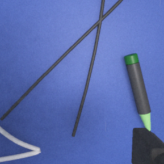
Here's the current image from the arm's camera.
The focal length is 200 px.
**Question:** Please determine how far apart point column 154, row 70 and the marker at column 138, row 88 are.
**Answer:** 3.8 centimetres

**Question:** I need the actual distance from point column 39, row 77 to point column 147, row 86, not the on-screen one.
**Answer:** 14.6 centimetres

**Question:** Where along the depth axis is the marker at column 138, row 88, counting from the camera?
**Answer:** 25.9 centimetres

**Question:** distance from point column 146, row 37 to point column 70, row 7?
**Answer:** 10.5 centimetres

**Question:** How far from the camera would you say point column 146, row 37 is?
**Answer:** 26.6 centimetres

